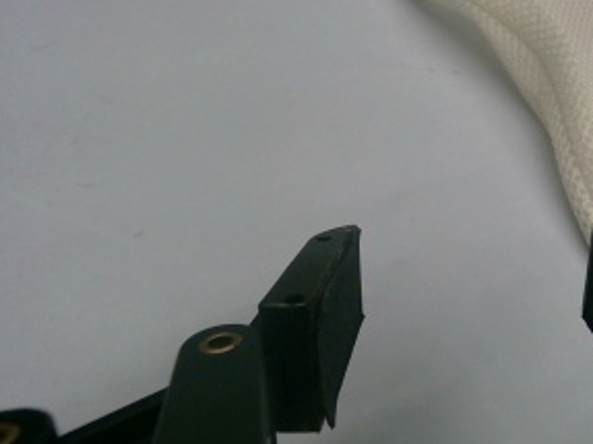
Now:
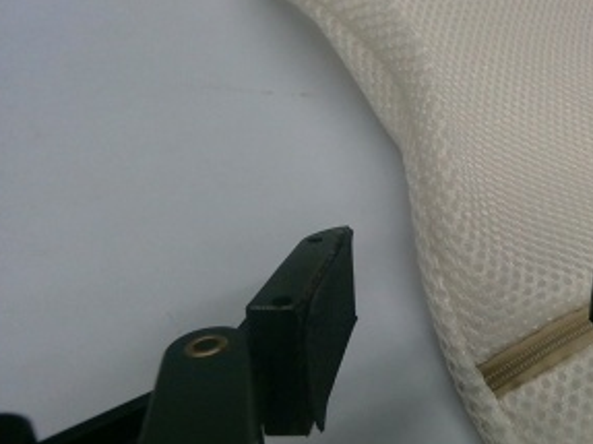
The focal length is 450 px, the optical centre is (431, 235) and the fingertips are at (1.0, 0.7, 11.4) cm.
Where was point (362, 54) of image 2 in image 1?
[509, 39]
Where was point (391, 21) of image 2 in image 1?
[535, 13]
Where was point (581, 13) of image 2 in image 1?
out of view
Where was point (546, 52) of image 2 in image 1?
out of view
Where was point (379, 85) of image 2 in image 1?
[523, 62]
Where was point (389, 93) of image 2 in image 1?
[531, 67]
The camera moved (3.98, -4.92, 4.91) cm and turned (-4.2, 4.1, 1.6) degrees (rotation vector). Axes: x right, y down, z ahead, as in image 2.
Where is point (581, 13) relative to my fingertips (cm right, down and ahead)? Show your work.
In image 1: out of view, so can't triangulate
Estimated depth: about 22.4 cm
Right of the camera: about 7.5 cm
Down from the camera: about -11.2 cm
From the fingertips = (right, down, depth) - fingertips = (7.5, -11.2, 22.4) - (1.0, 0.7, 11.4) = (6.5, -11.9, 11.0) cm
Between the fingers? no
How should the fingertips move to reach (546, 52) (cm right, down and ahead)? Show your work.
In image 1: out of view, so can't triangulate
Estimated depth: about 20.9 cm
Right of the camera = (x - centre x) * depth / focal length = (546 - 431) * 20.9 / 450 = 5.3 cm
Down from the camera = (y - centre y) * depth / focal length = (52 - 235) * 20.9 / 450 = -8.5 cm
From the fingertips = (right, down, depth) - fingertips = (5.3, -8.5, 20.9) - (1.0, 0.7, 11.4) = (4.3, -9.2, 9.5) cm
Between the fingers? no
